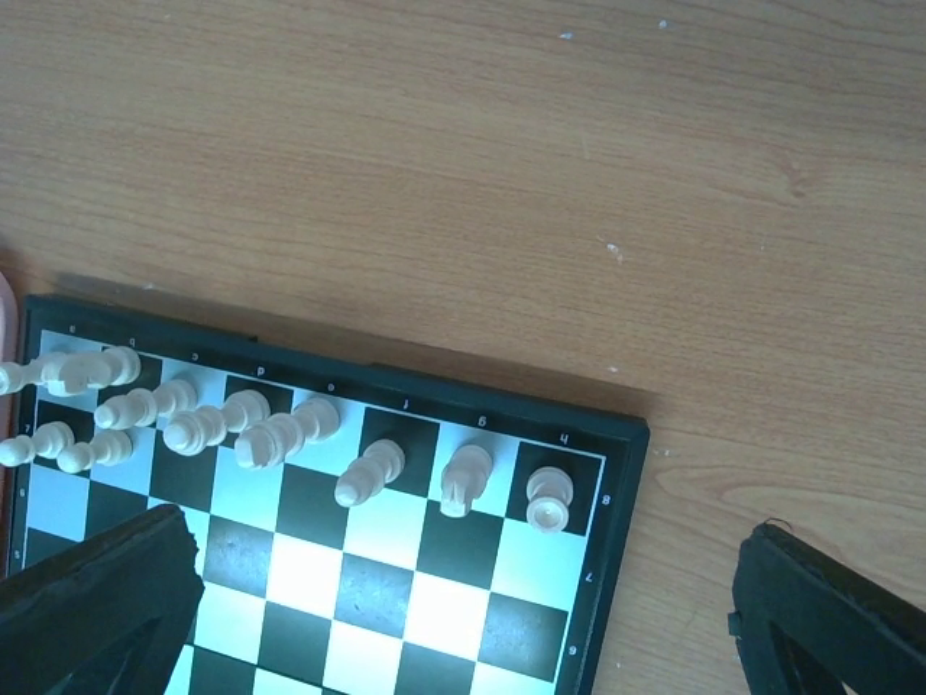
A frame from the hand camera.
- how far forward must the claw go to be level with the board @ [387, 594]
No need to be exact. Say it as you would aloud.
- nine centimetres
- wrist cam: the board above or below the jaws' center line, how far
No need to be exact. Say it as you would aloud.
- twelve centimetres down
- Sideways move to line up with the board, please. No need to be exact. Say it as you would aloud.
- three centimetres to the left
